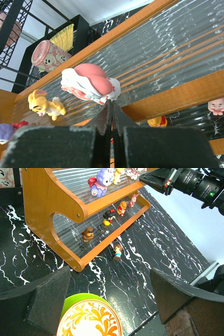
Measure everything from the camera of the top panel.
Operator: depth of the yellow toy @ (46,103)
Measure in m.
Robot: roughly 0.188 m
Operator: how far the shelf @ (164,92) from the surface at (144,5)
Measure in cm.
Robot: roughly 38.7 cm
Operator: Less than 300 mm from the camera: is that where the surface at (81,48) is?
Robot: no
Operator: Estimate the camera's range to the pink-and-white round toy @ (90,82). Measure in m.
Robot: roughly 0.125 m
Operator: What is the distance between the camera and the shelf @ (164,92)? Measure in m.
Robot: roughly 0.126 m
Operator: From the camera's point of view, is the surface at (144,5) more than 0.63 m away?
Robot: no
